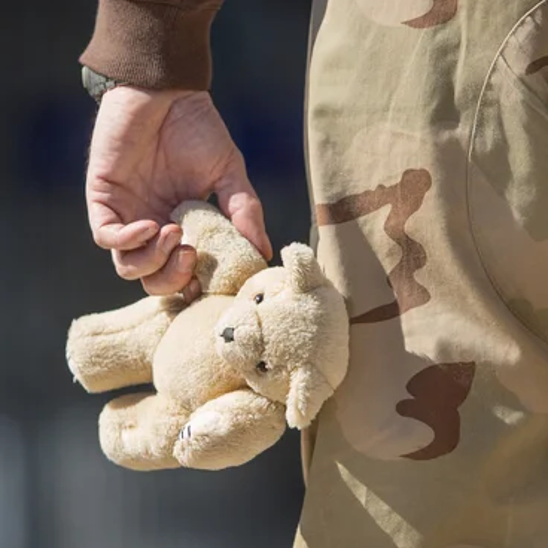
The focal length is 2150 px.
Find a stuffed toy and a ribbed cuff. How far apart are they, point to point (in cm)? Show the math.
Stuffed toy: at (216, 355), depth ≈ 146.5 cm
Ribbed cuff: at (151, 43), depth ≈ 148.9 cm
Offset in the image plane ≈ 22.1 cm
Depth offset = 148.9 − 146.5 = 2.4 cm
Straight-line distance = √(offset in the image plane² + depth offset²) = √(22.1² + 2.4²) = 22.2 cm
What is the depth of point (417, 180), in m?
1.409
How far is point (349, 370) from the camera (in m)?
1.444
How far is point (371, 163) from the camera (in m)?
1.427
